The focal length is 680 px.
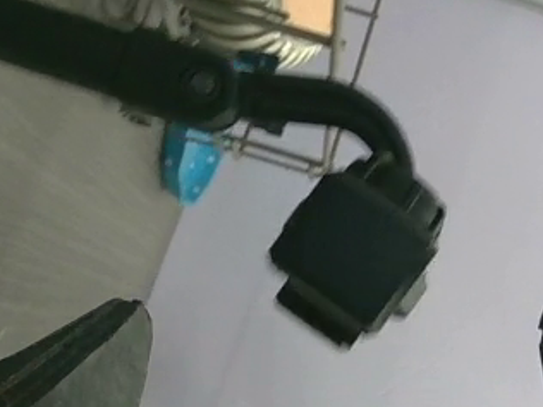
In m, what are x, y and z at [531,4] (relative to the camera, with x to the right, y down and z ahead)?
(0.364, -0.280, 0.918)

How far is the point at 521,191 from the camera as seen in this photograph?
2.829ft

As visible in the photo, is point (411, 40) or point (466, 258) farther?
point (411, 40)

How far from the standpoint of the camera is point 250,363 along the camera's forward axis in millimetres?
815

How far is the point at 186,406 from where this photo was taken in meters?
0.805

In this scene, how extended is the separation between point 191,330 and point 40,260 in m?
0.374

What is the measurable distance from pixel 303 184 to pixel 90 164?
403mm

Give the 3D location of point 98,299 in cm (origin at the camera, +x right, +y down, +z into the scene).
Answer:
(-15.2, 8.6, 62.1)

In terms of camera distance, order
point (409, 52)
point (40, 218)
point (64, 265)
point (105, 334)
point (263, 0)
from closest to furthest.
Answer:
point (105, 334), point (263, 0), point (40, 218), point (64, 265), point (409, 52)

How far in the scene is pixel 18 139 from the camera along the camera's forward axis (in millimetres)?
394

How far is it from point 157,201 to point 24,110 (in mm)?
319

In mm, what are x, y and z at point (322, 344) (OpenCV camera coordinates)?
(63, 172, 818)

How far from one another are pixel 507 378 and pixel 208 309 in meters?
0.380

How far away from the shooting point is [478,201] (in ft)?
2.821

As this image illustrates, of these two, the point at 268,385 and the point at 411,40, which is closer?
the point at 268,385

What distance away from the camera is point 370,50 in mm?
916

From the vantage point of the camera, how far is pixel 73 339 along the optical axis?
0.120 meters

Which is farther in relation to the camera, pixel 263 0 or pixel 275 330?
pixel 275 330

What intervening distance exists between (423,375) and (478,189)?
0.252 m

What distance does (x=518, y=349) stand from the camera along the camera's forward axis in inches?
31.97

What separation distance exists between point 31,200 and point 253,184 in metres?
0.454

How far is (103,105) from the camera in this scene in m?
0.496

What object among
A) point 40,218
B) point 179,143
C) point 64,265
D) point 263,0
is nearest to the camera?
point 263,0
